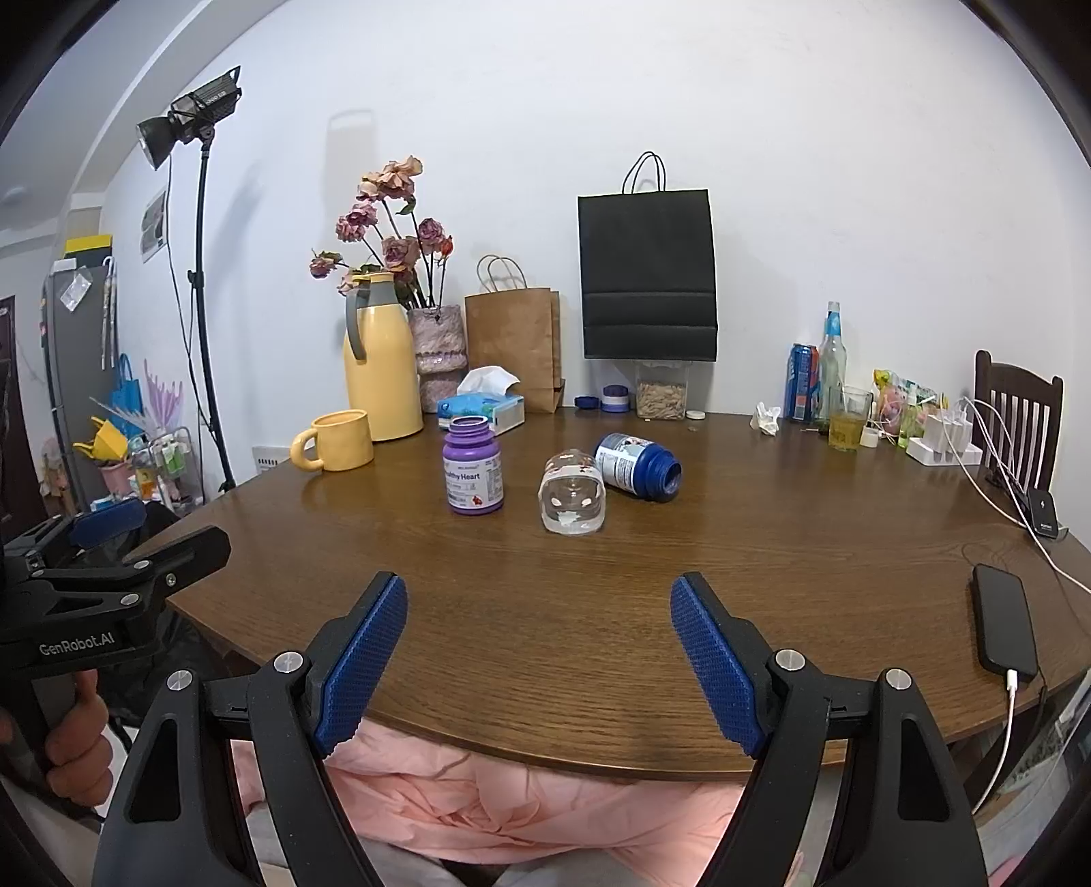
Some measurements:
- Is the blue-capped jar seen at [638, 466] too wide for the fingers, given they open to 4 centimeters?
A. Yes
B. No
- A.
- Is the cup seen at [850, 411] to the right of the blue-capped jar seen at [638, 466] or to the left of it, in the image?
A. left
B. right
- B.
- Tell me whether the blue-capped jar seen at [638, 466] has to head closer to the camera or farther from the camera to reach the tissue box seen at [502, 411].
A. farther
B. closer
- A.
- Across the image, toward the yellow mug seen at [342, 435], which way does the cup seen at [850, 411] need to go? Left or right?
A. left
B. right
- A.
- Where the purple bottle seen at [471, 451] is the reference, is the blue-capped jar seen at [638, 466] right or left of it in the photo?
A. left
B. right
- B.
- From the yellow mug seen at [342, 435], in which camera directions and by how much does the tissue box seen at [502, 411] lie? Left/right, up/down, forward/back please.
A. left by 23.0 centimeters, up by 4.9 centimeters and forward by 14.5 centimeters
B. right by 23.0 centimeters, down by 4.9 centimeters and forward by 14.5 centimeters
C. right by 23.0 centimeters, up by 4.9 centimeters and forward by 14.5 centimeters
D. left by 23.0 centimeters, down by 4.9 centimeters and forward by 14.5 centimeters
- C.
